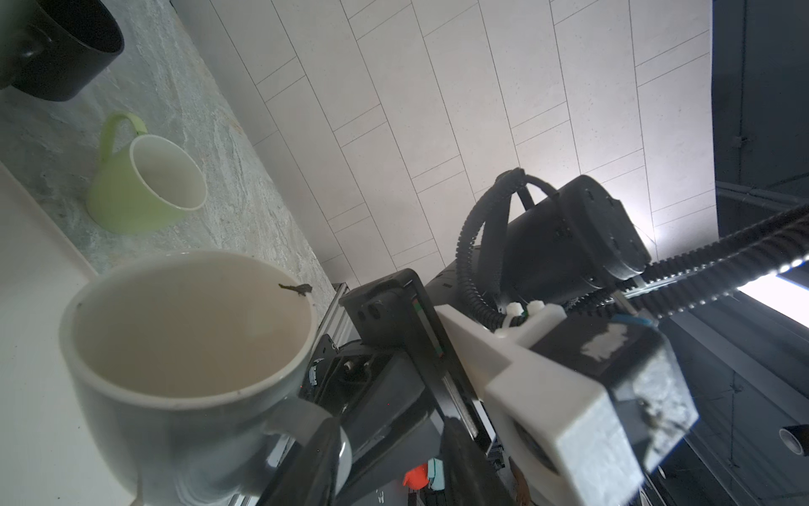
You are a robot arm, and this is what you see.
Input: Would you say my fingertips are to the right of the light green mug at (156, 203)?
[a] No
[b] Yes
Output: b
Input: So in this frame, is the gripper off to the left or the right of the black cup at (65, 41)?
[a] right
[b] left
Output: a
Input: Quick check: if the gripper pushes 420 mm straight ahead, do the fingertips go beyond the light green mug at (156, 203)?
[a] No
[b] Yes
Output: b
